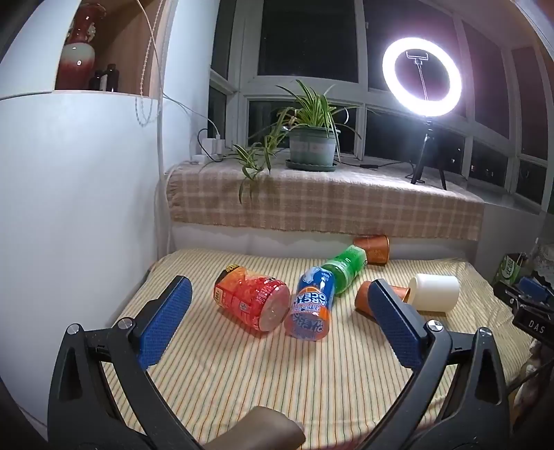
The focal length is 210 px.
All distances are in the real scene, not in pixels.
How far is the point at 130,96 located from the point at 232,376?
542 mm

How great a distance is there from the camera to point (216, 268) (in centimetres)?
45.5

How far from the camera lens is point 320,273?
346mm

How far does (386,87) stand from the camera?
38.77 inches

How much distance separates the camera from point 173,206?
513mm

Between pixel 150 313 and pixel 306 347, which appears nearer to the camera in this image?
pixel 150 313

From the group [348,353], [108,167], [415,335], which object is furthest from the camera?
[108,167]

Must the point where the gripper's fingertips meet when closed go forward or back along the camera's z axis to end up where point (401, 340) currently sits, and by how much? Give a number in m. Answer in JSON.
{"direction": "back", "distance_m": 0.064}

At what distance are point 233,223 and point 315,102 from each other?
386 millimetres

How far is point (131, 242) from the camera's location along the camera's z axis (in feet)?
1.30

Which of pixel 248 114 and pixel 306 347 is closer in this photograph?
pixel 306 347

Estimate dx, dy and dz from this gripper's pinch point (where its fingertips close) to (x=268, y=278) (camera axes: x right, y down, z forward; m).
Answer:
(-0.015, 0.053, 0.175)

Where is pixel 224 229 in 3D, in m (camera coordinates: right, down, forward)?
(-0.135, 0.027, 0.529)

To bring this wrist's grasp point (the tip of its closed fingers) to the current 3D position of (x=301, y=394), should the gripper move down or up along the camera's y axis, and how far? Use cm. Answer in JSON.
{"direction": "down", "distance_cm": 18.3}

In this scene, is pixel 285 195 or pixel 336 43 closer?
pixel 285 195

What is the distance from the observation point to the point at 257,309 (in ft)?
0.88

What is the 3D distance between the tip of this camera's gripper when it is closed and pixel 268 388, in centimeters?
19.5

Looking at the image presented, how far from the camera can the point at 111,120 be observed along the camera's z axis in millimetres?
285

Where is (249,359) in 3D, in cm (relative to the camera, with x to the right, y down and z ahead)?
(-4.0, 19.6, 24.7)

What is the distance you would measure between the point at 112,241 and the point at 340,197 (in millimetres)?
507

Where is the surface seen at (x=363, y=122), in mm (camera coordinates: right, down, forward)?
(495, -560, 1075)

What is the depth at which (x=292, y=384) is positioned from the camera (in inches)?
8.35

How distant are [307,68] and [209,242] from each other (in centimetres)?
109.8

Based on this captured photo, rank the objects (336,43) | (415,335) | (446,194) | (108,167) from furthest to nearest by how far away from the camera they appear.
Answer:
(336,43)
(446,194)
(108,167)
(415,335)

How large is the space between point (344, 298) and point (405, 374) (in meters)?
0.20

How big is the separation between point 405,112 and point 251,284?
133.6cm

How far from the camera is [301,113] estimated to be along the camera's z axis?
506mm
